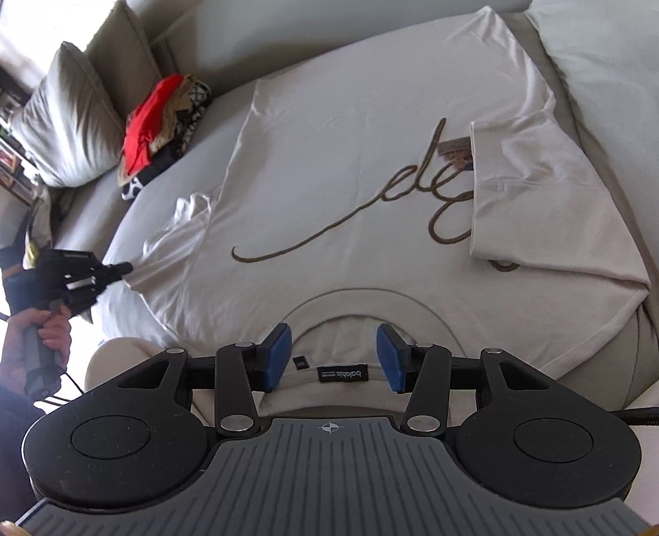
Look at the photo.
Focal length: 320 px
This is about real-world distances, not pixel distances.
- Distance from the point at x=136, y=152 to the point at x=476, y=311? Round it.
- My estimate is 71 centimeters.
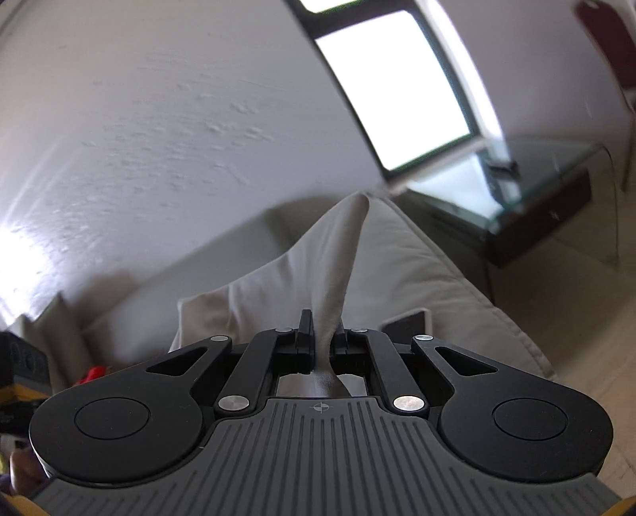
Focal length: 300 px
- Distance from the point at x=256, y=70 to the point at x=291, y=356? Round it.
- My estimate is 89 centimeters.
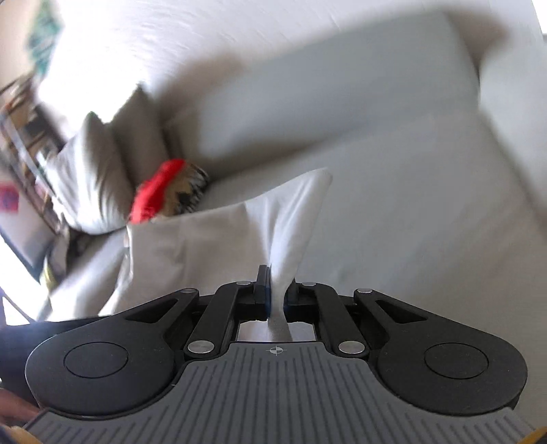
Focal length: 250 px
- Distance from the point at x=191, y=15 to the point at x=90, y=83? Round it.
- My estimate is 71 centimeters.
